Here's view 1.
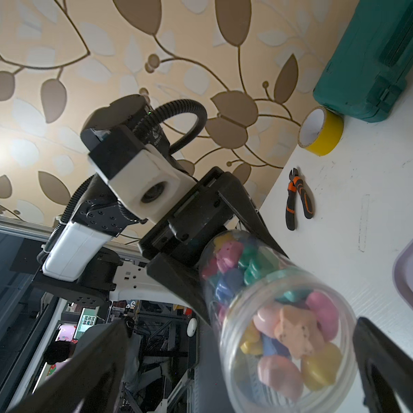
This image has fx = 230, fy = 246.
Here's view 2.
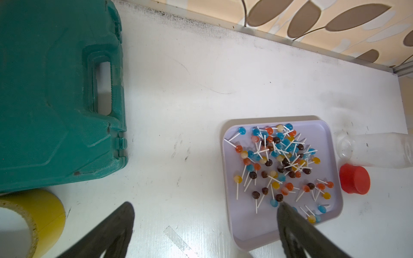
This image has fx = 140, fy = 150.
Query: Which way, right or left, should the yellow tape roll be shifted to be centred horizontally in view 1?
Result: Left.
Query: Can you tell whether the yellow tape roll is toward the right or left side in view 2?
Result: Left.
